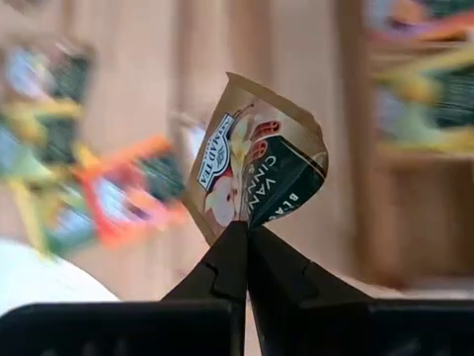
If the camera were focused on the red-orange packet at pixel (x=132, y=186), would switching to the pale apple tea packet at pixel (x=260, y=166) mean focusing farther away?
No
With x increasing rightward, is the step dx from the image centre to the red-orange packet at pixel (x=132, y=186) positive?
No
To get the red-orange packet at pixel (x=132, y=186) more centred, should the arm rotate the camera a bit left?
Yes
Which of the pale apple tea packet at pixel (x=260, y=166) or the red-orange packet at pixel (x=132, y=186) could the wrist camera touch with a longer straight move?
The red-orange packet
